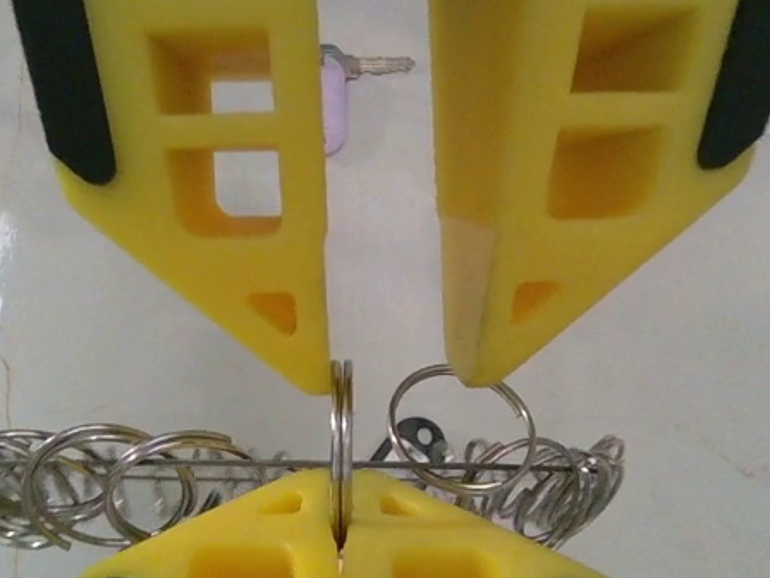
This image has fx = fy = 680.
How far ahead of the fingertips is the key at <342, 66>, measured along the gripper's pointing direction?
9.6 in

